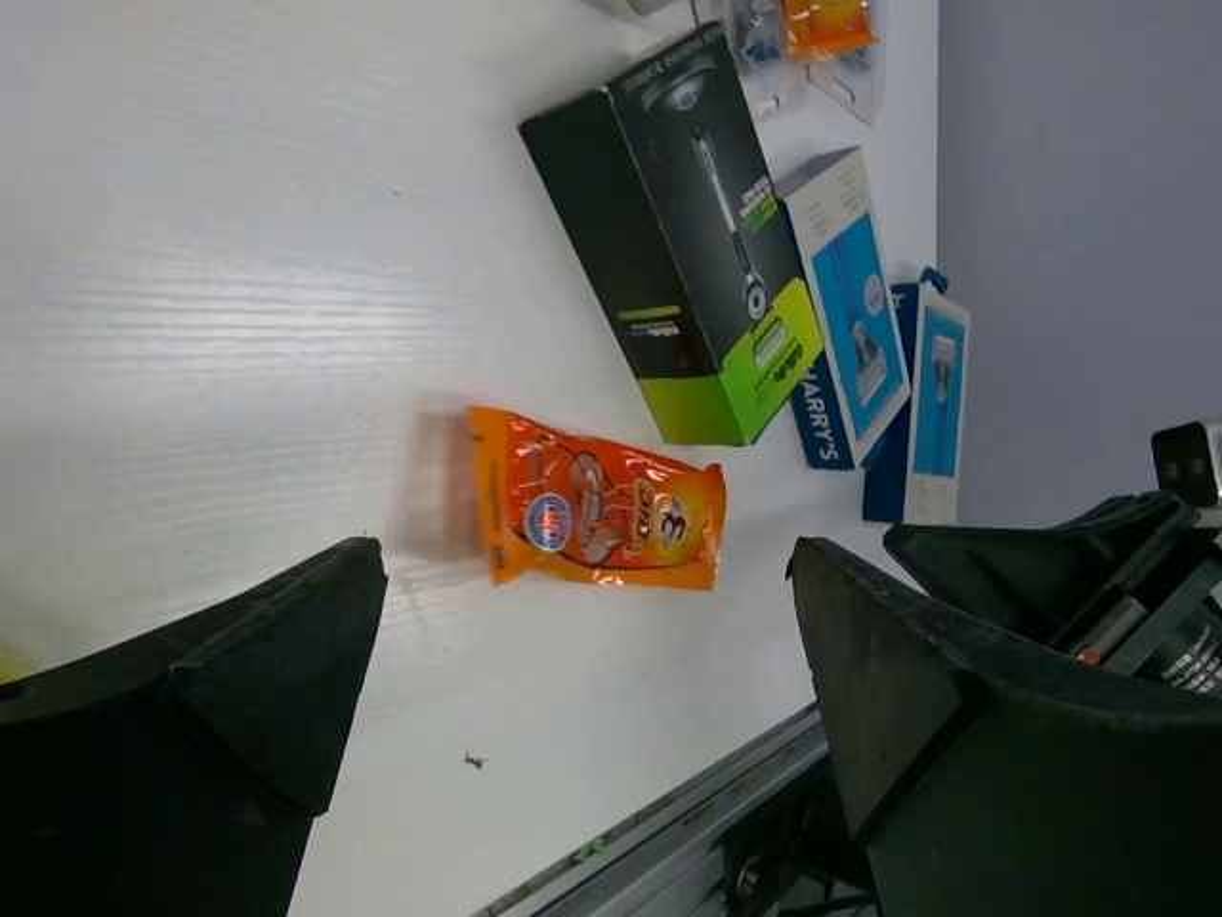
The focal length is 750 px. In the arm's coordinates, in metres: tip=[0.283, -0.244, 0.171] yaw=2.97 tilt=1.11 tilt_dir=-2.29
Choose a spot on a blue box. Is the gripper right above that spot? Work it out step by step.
Blue box: at (854, 390)
Where the gripper would land: (268, 512)
Offset right in the image ~ 0.368 m
Offset up in the image ~ 0.061 m
Image right, in the arm's axes = (cos(yaw), sin(yaw)) = (cos(2.97), sin(2.97)) = (-0.985, 0.171)
Image up, in the arm's axes = (-sin(yaw), cos(yaw)) = (-0.171, -0.985)
Move = offset right * image right + offset up * image up = 0.368 * (-0.985, 0.171) + 0.061 * (-0.171, -0.985) = (-0.373, 0.003) m
Goal = tip + move = (0.283, -0.244) + (-0.373, 0.003) = (-0.090, -0.241) m
Distance to move = sqrt((-0.373)**2 + 0.003**2) = 0.373 m
Lined up (within 0.02 m)? 0.373 >= 0.02, so no
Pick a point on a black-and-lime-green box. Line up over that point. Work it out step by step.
Black-and-lime-green box: at (652, 163)
Where the gripper would land: (268, 512)
Offset right in the image ~ 0.136 m
Offset up in the image ~ 0.142 m
Image right, in the arm's axes = (cos(yaw), sin(yaw)) = (cos(2.97), sin(2.97)) = (-0.985, 0.171)
Image up, in the arm's axes = (-sin(yaw), cos(yaw)) = (-0.171, -0.985)
Move = offset right * image right + offset up * image up = 0.136 * (-0.985, 0.171) + 0.142 * (-0.171, -0.985) = (-0.158, -0.117) m
Goal = tip + move = (0.283, -0.244) + (-0.158, -0.117) = (0.125, -0.361) m
Distance to move = sqrt((-0.158)**2 + (-0.117)**2) = 0.197 m
Lined up before moving (within 0.02 m)? 0.197 >= 0.02, so no
